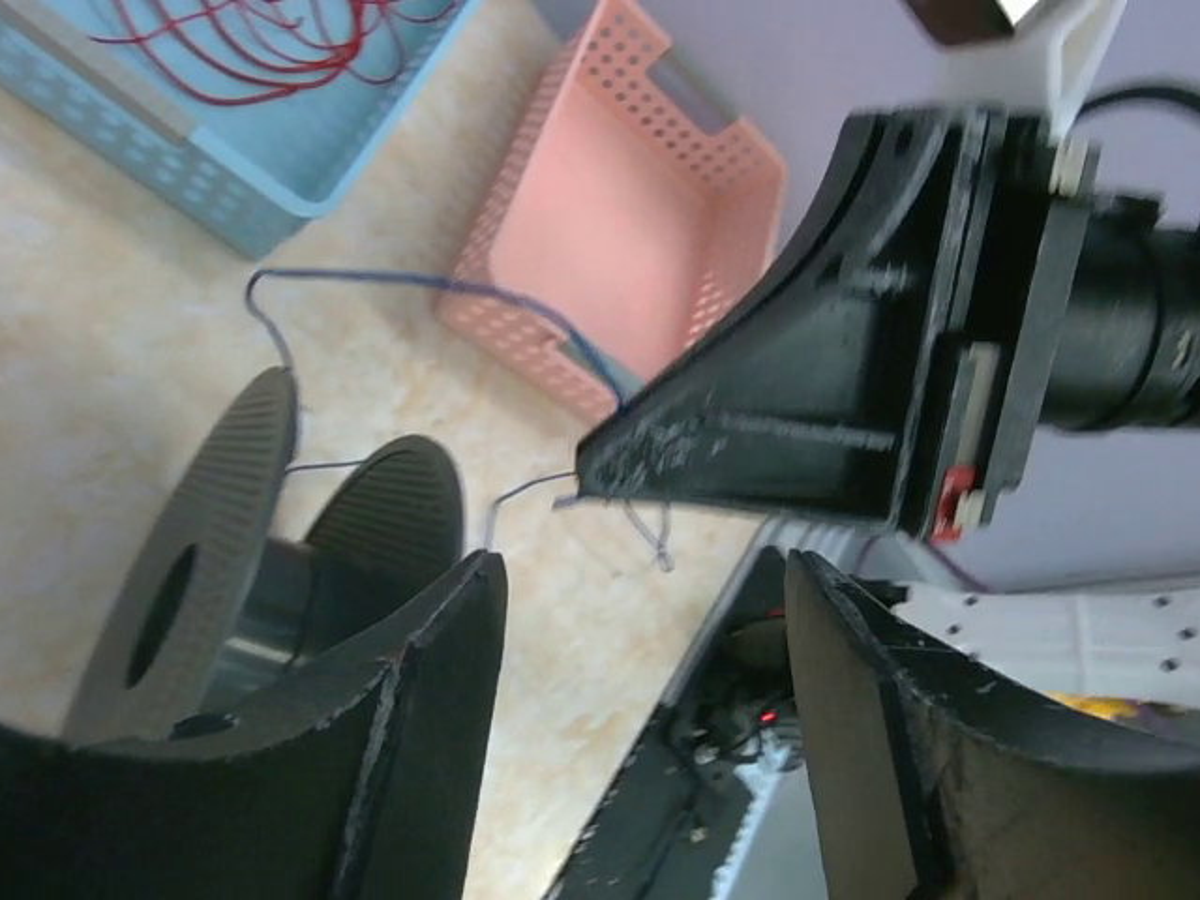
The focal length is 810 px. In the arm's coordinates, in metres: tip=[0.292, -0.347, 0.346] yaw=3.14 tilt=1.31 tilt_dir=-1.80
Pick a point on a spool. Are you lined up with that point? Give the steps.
Spool: pixel (379, 542)
Spot straight below the gripper: (194, 673)
Error right in the picture: about 0.031 m
Error up in the picture: about 0.045 m
Picture right, in the arm's axes = (cos(yaw), sin(yaw)) = (cos(3.14), sin(3.14)) = (-1.000, 0.002)
Picture up, in the arm's axes = (-sin(yaw), cos(yaw)) = (-0.002, -1.000)
Move = error right * picture right + error up * picture up = 0.031 * (-1.000, 0.002) + 0.045 * (-0.002, -1.000) = (-0.031, -0.045) m
Target = tip + move = (0.292, -0.347) + (-0.031, -0.045) = (0.261, -0.392) m
Length of the move = sqrt((-0.031)^2 + (-0.045)^2) = 0.055 m
Lined up (within 0.02 m)? 0.055 >= 0.02, so no
